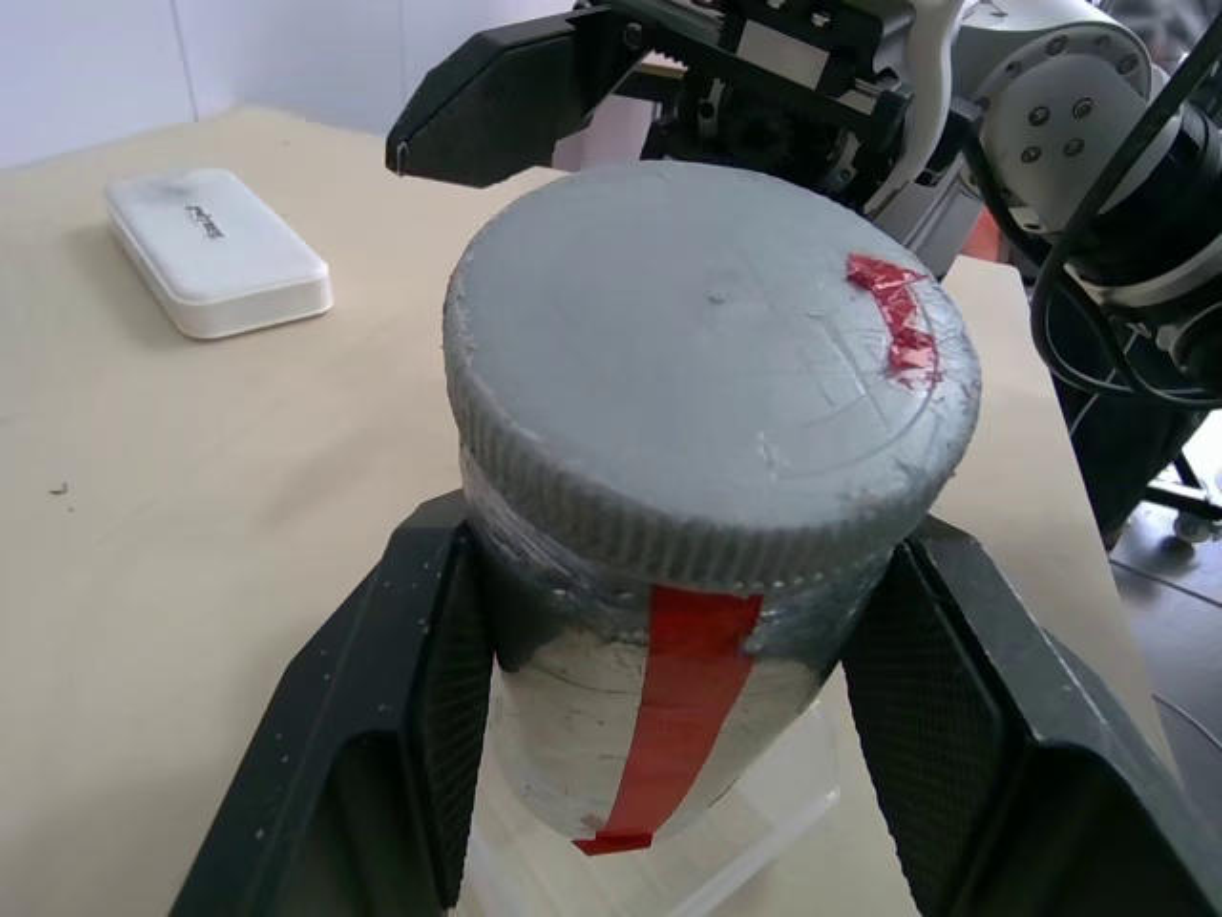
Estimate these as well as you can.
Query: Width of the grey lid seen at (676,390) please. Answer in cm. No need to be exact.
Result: Close to 5 centimeters.
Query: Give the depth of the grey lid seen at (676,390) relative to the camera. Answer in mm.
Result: I'd estimate 62 millimeters.
